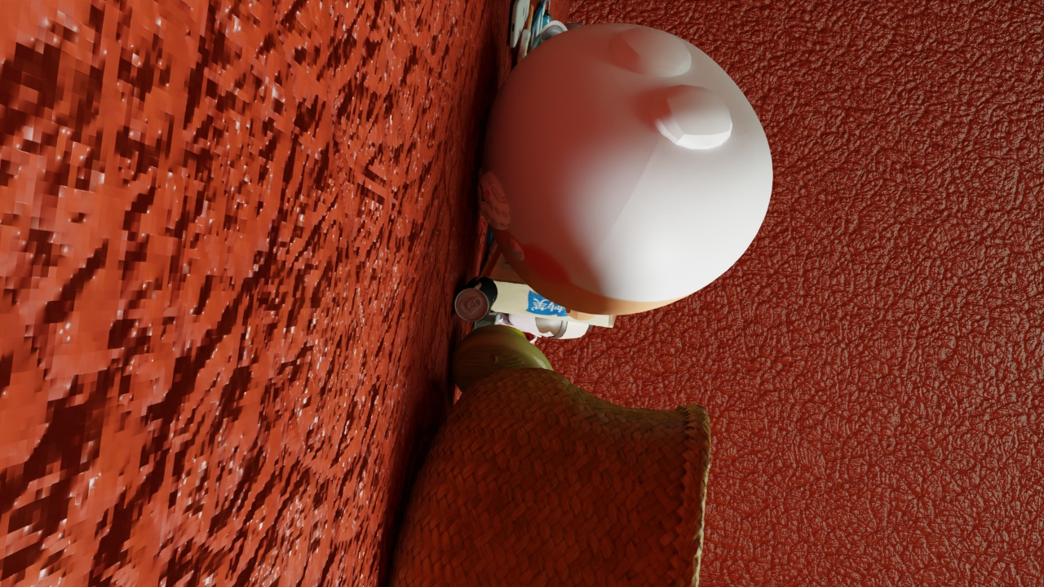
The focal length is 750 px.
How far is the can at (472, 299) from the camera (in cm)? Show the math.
Edges: (475, 278), (475, 322)
Physical size ≈ 4.0 cm
Apparent size = 322 - 278 = 44 px
Distance = focal length × physical size / apparent size = 750 × 4.0 / 44 = 68.2 cm
